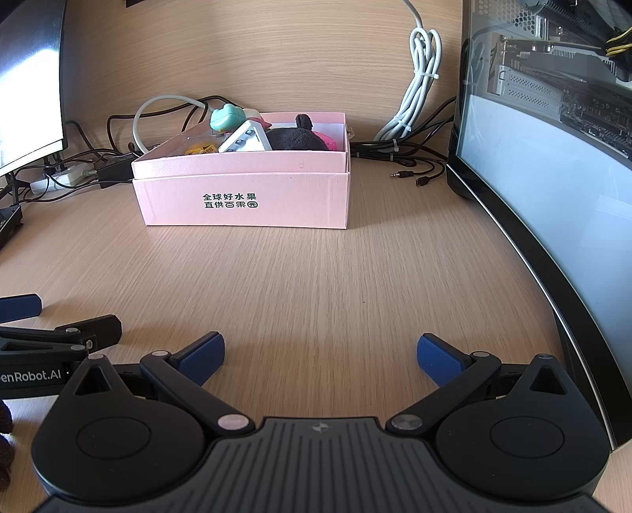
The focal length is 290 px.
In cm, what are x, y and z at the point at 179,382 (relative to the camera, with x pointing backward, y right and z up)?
(-7.0, -3.9, -3.2)

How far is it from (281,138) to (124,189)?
260 mm

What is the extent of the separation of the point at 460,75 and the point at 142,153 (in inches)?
17.63

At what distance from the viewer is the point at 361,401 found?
13.0cm

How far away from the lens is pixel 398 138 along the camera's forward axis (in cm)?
36.8

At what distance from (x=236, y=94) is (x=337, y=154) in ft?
0.885

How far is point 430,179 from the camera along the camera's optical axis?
1.132 feet

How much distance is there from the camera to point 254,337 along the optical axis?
0.160 metres

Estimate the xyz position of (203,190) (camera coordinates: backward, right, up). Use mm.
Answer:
(-228, -98, 65)

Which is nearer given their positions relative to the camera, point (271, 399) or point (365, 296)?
point (271, 399)

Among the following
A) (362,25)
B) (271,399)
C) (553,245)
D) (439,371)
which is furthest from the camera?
(362,25)

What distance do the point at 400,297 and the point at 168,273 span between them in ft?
0.548

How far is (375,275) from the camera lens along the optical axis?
201 millimetres

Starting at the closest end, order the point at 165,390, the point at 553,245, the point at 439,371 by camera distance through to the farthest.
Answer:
the point at 165,390 → the point at 439,371 → the point at 553,245

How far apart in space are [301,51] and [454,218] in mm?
297

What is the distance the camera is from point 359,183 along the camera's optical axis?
1.072 feet

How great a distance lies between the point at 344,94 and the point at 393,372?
367 mm

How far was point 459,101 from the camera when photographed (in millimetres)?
282

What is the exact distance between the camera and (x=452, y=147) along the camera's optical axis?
1.048 feet

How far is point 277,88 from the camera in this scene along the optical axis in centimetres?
36.0

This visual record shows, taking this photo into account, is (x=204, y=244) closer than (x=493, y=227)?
Yes

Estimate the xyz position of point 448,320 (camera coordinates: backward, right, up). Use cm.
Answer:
(-16.9, 7.8, -3.2)

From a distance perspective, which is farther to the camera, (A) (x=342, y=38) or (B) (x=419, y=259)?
(A) (x=342, y=38)
